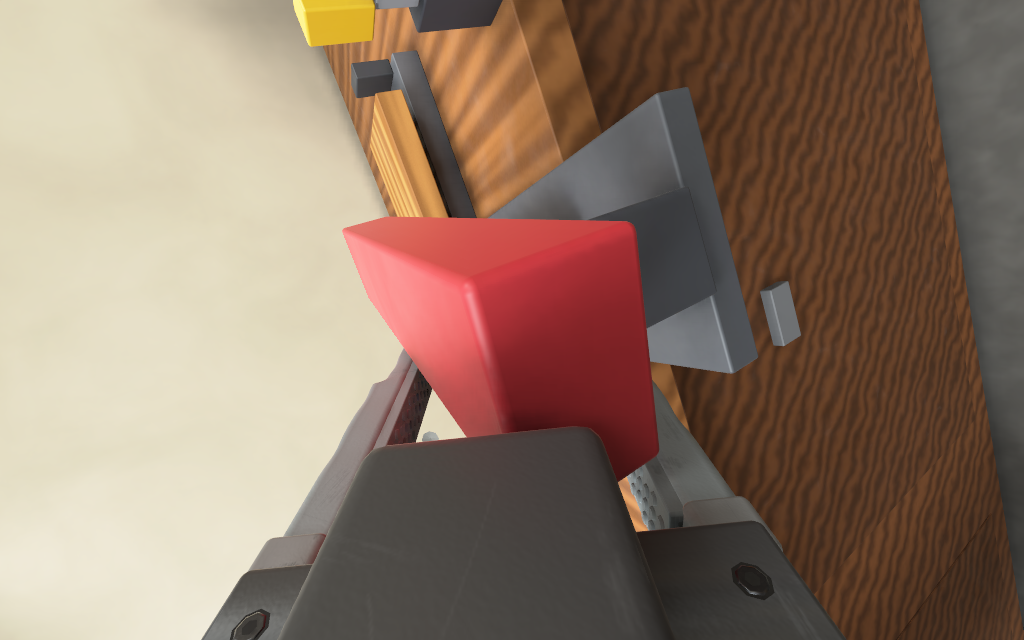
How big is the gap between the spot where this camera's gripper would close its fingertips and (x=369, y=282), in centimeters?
7.5

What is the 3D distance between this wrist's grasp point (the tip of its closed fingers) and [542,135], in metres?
0.240

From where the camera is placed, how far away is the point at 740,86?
489 millimetres

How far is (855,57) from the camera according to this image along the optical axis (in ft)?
1.932

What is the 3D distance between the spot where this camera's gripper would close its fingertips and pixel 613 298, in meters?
0.112

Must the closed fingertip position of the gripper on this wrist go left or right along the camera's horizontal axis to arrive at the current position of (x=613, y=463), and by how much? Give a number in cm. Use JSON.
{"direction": "right", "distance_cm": 2.1}

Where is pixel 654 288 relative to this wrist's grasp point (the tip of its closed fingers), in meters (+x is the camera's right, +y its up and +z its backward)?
(0.074, 0.026, -0.020)

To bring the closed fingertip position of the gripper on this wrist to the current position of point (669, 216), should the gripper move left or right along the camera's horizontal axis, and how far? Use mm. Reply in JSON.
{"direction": "right", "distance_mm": 83}

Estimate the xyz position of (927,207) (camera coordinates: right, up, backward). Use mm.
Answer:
(746, 202, -679)

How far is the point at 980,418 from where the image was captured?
773mm

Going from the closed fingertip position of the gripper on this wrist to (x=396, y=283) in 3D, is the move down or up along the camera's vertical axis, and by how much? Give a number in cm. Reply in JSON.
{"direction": "up", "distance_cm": 2.0}

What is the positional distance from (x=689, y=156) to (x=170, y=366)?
120.1cm

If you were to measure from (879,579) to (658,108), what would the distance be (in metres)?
0.877

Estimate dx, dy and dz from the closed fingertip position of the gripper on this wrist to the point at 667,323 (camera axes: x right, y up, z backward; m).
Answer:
(0.105, 0.008, -0.080)

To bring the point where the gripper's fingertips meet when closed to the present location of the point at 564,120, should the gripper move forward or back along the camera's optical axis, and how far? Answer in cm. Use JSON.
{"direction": "forward", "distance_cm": 15.4}

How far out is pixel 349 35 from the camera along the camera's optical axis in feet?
0.955

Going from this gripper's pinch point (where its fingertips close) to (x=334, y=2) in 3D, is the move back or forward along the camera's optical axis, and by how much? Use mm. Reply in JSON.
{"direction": "forward", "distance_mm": 93}

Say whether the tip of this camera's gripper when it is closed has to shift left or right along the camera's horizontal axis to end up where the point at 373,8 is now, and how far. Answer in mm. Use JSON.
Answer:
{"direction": "left", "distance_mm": 97}

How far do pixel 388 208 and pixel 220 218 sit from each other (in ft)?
1.355

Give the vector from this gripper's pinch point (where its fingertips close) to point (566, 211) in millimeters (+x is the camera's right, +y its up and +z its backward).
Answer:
(46, 97, -132)
